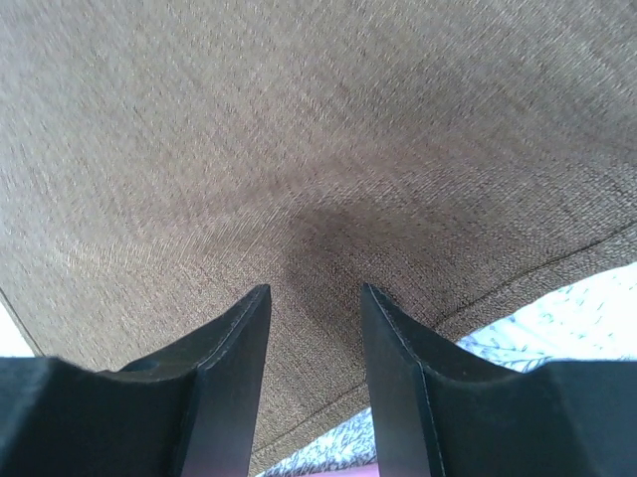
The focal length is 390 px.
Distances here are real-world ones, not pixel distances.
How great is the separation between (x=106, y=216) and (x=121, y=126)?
0.049 meters

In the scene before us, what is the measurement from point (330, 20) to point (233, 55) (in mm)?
43

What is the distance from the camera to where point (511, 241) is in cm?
12.7

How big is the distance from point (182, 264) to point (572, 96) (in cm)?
16.7

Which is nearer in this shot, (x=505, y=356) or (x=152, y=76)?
(x=505, y=356)

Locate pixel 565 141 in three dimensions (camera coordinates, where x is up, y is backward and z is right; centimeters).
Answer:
(3.0, -11.6, 7.4)

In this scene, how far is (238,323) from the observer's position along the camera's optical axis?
0.332ft

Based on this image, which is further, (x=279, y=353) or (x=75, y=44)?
(x=75, y=44)

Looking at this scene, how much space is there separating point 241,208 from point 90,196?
3.96 inches

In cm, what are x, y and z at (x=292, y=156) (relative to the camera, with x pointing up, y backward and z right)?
(3.4, -15.3, -1.0)

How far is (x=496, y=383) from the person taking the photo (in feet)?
0.138

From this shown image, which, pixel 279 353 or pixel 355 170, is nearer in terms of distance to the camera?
pixel 355 170

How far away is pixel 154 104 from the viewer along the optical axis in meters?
0.178

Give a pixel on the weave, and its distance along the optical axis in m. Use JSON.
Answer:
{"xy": [318, 149], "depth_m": 0.148}

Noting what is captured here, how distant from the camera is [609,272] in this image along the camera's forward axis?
11.8cm

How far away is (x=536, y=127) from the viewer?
0.118 m

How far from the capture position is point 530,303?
0.129m

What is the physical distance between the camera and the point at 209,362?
7.6 centimetres
